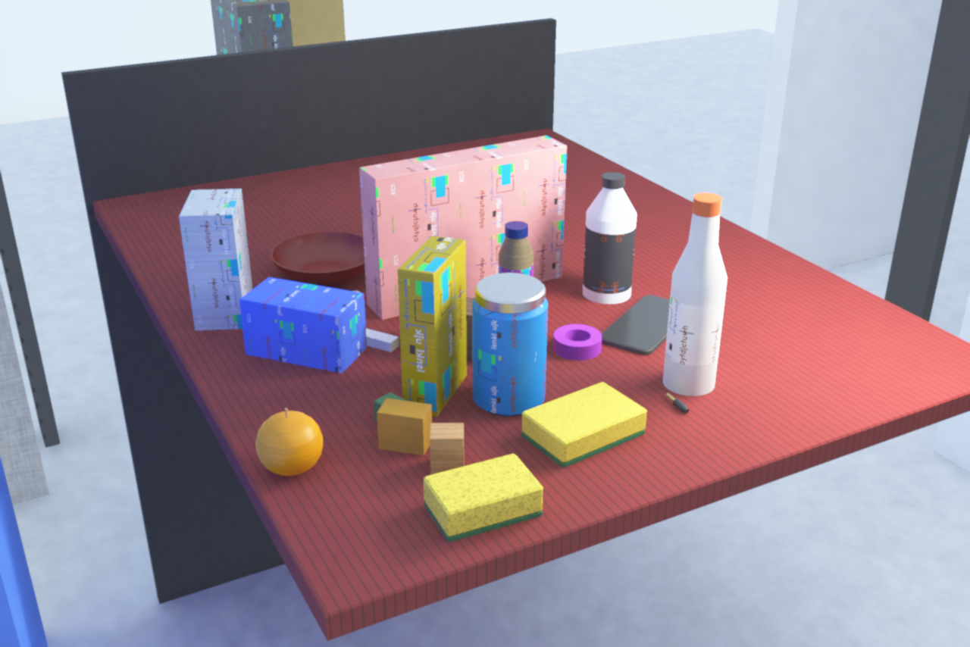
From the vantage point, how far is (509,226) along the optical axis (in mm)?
1341

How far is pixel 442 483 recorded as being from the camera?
1.012 meters

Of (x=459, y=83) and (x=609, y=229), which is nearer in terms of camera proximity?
(x=609, y=229)

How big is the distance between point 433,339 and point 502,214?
0.332 meters

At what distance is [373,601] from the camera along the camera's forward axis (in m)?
0.922

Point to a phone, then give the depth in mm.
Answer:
[640, 326], 1357 mm

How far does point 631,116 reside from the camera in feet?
17.321

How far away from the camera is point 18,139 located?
4.946 m

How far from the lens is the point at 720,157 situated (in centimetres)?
471.6

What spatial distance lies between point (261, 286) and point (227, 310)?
7.9cm

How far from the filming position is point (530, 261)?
4.438 feet

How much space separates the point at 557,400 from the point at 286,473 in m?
0.299

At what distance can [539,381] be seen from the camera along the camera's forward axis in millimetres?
1174

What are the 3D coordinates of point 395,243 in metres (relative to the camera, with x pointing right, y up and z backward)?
(-0.114, 0.102, -1.353)

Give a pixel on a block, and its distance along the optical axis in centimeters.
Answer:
[404, 426], 110.4 centimeters

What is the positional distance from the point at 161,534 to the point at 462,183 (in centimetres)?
113.4

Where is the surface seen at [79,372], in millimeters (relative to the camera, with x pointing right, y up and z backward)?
(-1151, -139, -3017)

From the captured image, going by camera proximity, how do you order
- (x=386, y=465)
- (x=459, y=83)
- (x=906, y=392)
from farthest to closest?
(x=459, y=83)
(x=906, y=392)
(x=386, y=465)

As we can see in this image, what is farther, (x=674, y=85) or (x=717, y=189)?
(x=674, y=85)
